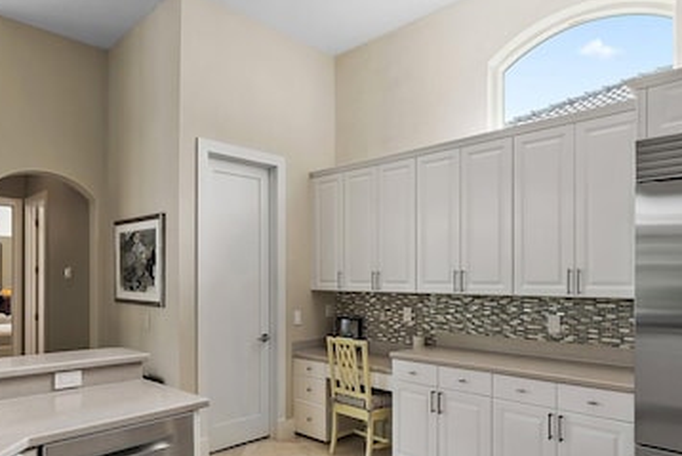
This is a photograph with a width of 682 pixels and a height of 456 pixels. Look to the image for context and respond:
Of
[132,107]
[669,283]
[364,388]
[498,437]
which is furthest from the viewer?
[132,107]

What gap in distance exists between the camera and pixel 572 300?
3560 millimetres

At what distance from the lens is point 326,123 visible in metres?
5.26

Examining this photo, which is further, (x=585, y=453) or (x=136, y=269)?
(x=136, y=269)

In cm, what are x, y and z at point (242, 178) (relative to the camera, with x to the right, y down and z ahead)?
(-86, -41, 450)

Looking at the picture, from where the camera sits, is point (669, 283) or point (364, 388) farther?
point (364, 388)

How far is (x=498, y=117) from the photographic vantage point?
14.1ft

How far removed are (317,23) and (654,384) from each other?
12.2ft

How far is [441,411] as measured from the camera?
11.3ft

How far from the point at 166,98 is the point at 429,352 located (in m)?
2.82

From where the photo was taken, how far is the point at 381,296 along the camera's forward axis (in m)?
4.71

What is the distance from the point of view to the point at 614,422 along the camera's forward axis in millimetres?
2758

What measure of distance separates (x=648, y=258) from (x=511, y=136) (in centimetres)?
124

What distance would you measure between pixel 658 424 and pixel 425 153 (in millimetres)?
2315

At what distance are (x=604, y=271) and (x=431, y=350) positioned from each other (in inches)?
55.7

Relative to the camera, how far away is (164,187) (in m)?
4.08

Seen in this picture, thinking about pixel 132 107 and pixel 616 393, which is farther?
pixel 132 107

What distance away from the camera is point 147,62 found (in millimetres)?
4422

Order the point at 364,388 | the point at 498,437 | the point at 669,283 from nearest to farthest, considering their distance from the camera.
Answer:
the point at 669,283, the point at 498,437, the point at 364,388

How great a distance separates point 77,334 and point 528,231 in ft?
15.0

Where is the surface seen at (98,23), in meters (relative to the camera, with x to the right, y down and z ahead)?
(-2.10, -1.73, 4.53)

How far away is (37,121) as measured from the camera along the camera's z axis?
4.45 meters

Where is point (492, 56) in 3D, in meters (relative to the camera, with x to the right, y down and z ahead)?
(1.14, -1.29, 4.24)
